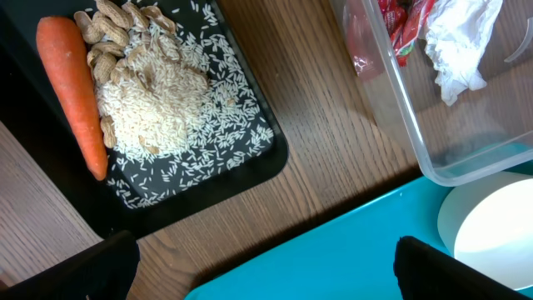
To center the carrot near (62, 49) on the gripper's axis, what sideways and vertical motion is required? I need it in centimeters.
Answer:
Left by 15.2 centimeters, then up by 5.2 centimeters.
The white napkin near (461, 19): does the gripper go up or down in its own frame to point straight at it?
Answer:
Up.
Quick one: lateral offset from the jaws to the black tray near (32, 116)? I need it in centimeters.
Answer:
Left by 19.7 centimeters.
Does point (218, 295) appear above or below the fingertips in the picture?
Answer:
Below.
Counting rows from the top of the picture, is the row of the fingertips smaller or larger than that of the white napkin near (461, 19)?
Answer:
Larger.
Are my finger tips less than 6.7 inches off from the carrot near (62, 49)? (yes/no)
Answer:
No.
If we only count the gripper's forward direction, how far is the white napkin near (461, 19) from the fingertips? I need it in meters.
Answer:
Approximately 0.155 meters.
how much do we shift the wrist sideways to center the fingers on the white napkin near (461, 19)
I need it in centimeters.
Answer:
Right by 14.7 centimeters.
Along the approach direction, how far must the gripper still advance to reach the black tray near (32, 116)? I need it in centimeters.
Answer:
Approximately 14.3 centimeters.
